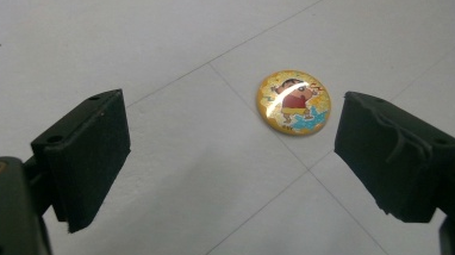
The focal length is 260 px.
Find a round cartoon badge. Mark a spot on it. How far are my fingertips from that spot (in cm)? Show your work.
Where the fingertips would meet: at (227, 117), depth: about 10.8 cm
Round cartoon badge: at (293, 97), depth: about 15.4 cm
Forward = object depth - fingertip depth = 15.4 - 10.8 = 4.6 cm
Right of the fingertips: about 4.2 cm
Down from the fingertips: about -1.4 cm
Total distance = sqrt(forward^2 + right^2 + down^2) = sqrt(4.6^2 + 4.2^2 + (-1.4)^2) = 6.4 cm
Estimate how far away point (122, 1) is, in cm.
20.0
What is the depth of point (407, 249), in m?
0.122
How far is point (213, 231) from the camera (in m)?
0.123
